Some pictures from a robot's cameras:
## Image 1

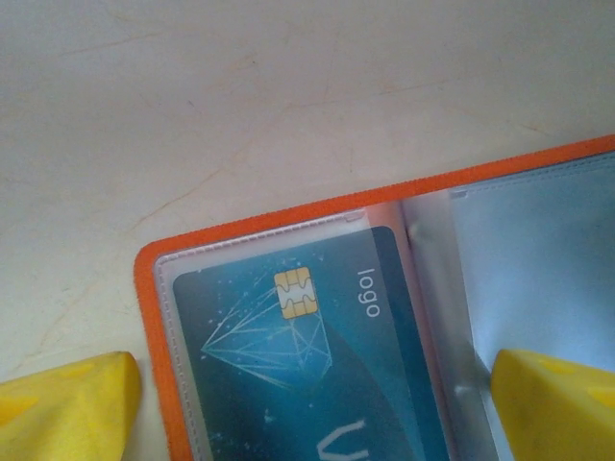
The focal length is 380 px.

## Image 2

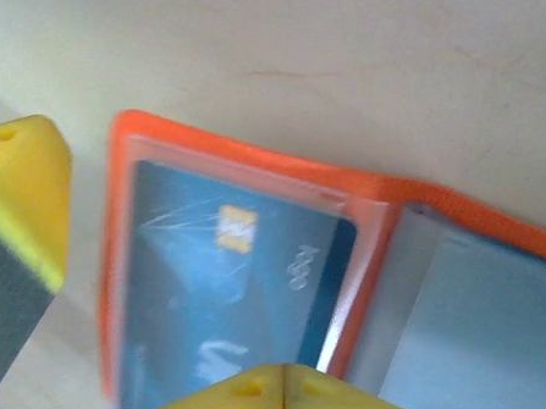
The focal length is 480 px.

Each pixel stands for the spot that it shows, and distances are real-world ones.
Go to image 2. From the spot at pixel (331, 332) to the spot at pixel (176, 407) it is 5.0 cm.
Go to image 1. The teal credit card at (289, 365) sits 9.3 cm from the camera.
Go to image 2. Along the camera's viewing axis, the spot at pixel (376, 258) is 10.6 cm out.
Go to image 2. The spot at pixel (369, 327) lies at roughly 11.4 cm from the camera.
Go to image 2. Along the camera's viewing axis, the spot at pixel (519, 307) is 9.4 cm out.
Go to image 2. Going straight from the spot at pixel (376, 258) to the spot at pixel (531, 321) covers 3.3 cm.
